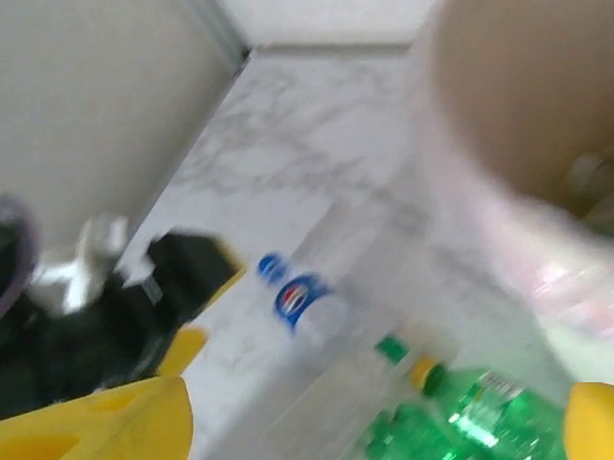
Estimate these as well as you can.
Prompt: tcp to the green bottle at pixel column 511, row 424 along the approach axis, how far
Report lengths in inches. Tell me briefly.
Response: About 7.9 inches along the axis.

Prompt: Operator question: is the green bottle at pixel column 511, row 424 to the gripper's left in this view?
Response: No

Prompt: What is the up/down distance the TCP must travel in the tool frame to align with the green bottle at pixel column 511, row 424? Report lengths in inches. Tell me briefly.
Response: Offset is 8.7 inches down.

